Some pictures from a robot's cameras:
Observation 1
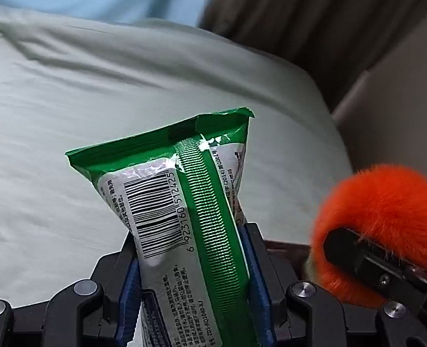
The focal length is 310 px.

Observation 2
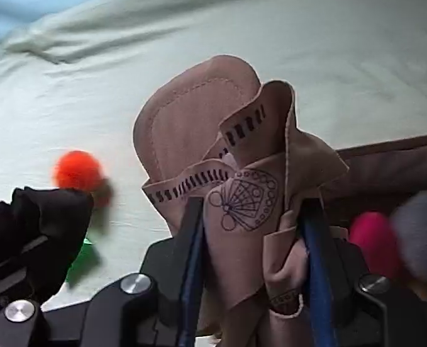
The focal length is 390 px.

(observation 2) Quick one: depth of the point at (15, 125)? around 67.1 cm
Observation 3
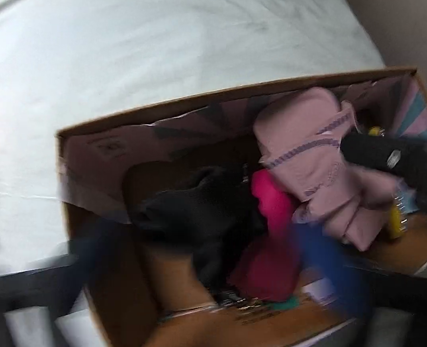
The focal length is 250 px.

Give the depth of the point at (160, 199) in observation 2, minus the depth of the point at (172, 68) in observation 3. -8.8 cm
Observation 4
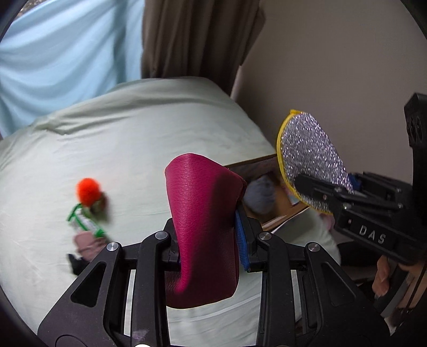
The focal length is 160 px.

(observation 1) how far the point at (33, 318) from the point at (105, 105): around 53.0 cm
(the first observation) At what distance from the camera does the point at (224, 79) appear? around 67.1 cm
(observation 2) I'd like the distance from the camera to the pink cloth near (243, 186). around 10.7 cm
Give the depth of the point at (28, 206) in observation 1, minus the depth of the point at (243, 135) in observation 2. 28.4 cm
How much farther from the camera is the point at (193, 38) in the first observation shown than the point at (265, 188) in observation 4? 31.7 cm
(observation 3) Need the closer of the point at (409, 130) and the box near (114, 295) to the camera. the box near (114, 295)
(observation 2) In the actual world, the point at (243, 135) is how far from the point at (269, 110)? around 1.1 cm
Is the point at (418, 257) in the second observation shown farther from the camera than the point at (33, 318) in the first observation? yes
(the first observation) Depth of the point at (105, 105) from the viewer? around 54.8 cm
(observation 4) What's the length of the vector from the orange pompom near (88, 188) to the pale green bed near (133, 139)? around 22.3 cm
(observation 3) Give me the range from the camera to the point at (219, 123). around 15.7 cm
